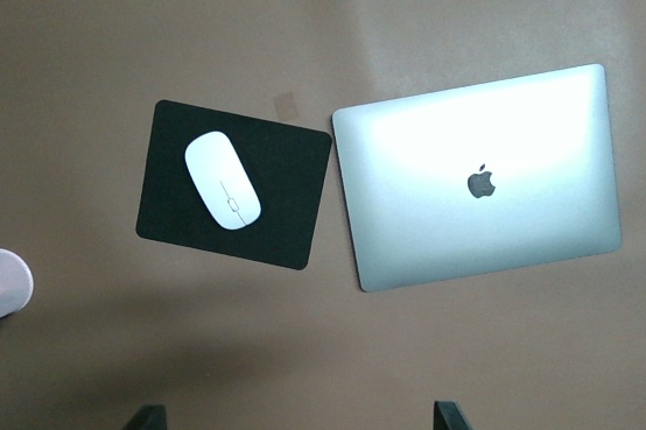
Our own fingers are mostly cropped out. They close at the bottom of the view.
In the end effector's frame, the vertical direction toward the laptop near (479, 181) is up.
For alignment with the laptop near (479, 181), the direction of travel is right.
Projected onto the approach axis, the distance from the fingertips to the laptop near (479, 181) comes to 35.6 cm.
